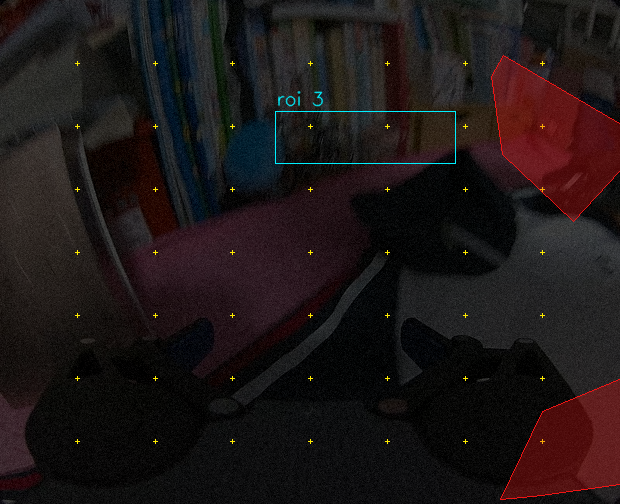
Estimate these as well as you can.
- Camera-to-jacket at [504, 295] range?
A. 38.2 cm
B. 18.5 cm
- B.
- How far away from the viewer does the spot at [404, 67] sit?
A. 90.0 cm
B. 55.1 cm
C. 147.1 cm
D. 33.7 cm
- D.
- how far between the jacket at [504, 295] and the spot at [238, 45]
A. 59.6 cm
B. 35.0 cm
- B.
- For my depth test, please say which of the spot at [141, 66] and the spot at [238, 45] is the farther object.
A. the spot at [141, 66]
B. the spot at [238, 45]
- B.
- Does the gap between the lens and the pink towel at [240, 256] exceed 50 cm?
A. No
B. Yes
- A.
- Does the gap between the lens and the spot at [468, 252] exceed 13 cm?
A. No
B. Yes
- B.
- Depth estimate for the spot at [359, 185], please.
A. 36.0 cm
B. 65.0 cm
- A.
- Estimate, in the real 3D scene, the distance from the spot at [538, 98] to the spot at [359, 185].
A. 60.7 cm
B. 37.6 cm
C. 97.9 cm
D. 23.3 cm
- A.
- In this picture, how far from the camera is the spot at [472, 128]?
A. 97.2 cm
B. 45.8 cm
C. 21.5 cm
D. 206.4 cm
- B.
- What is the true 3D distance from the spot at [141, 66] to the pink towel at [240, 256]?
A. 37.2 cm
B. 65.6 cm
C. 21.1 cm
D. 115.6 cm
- C.
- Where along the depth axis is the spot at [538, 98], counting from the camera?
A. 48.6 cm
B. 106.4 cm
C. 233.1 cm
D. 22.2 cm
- A.
